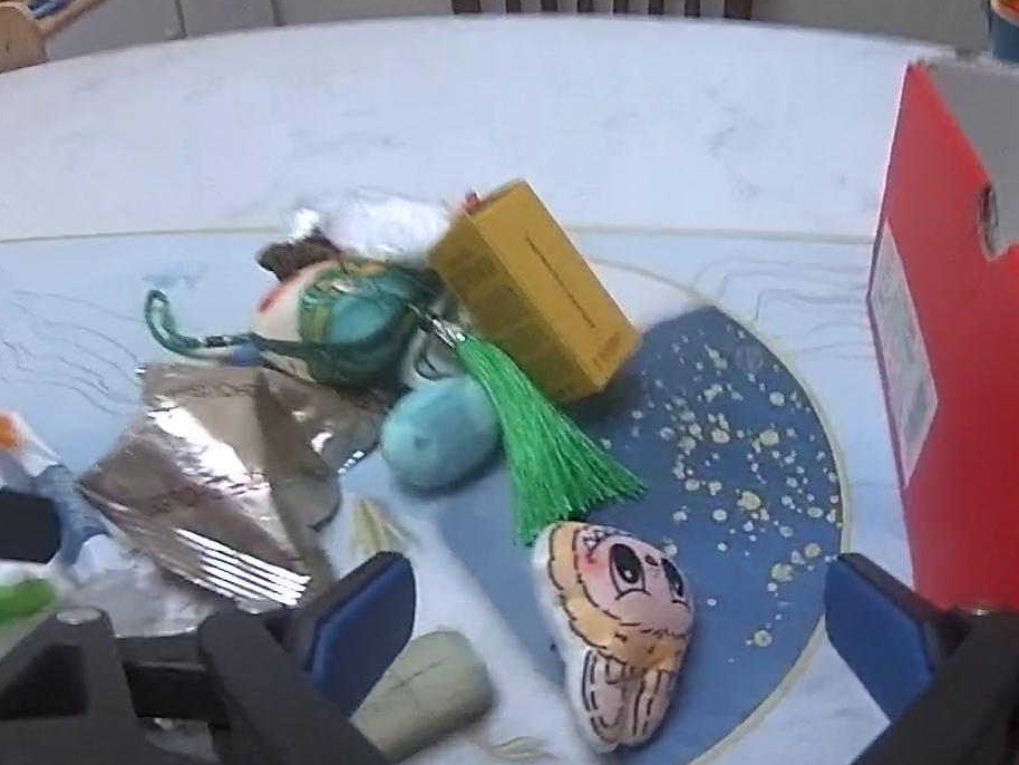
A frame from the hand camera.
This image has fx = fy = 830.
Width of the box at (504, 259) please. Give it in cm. 4.2 cm.
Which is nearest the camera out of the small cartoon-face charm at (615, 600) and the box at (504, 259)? The small cartoon-face charm.
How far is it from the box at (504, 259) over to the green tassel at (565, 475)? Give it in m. 0.072 m.
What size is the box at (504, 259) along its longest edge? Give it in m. 0.073 m.
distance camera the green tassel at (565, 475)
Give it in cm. 26.3 cm.
